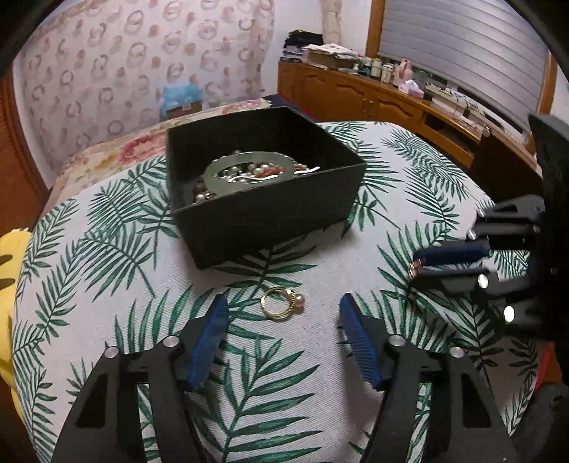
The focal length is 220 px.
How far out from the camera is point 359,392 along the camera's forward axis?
0.324ft

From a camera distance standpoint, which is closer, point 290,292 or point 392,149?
point 290,292

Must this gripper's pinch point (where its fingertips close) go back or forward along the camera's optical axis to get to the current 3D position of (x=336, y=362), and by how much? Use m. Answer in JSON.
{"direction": "back", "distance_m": 0.020}

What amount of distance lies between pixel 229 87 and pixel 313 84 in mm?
765

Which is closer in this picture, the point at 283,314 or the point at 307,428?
the point at 307,428

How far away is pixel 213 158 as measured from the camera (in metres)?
0.20

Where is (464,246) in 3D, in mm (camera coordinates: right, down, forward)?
(122, 3, 111)

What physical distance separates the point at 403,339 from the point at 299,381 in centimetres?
6.3

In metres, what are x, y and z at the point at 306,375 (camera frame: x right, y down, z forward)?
(0.012, 0.074, 0.106)

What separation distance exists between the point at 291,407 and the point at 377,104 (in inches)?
60.30

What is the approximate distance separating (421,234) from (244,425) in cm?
20.6

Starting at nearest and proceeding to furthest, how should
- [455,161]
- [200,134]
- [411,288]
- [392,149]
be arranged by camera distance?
[411,288]
[200,134]
[392,149]
[455,161]

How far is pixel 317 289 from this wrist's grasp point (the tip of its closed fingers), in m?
0.02

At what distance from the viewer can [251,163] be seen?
0.609ft

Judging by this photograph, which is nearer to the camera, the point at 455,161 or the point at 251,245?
the point at 251,245

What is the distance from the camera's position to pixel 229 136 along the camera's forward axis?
195 mm

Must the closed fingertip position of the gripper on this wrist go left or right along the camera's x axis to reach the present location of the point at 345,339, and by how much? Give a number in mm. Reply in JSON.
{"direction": "right", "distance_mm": 37}

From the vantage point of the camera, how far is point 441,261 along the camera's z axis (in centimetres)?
12.4

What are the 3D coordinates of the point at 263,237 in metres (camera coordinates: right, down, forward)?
(-0.014, -0.003, 0.146)

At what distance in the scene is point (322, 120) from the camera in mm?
1586

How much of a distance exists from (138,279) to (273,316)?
0.10 meters

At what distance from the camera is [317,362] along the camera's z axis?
111mm

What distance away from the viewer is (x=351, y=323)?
97 mm

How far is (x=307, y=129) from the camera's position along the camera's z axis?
0.18 m

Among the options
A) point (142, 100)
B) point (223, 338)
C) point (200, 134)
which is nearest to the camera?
point (223, 338)

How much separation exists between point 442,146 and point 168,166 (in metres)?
1.31

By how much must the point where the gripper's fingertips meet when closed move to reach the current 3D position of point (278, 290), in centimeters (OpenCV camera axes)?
(-0.3, -0.4, 0.7)
